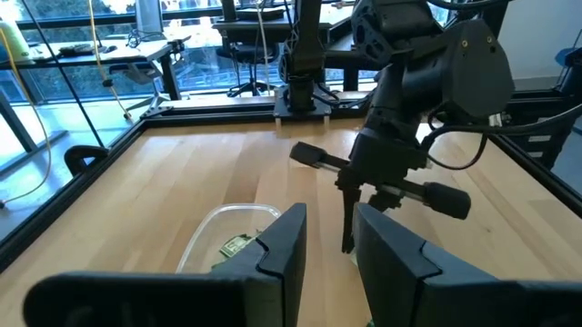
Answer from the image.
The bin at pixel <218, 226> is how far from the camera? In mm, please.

Roughly 398 millimetres from the viewpoint.

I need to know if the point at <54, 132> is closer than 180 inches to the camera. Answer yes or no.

Yes.

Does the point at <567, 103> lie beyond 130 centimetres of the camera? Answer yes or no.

No.

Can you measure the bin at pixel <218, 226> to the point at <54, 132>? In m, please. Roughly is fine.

Around 3.45 metres.

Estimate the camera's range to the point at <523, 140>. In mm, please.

It's about 685 millimetres away.

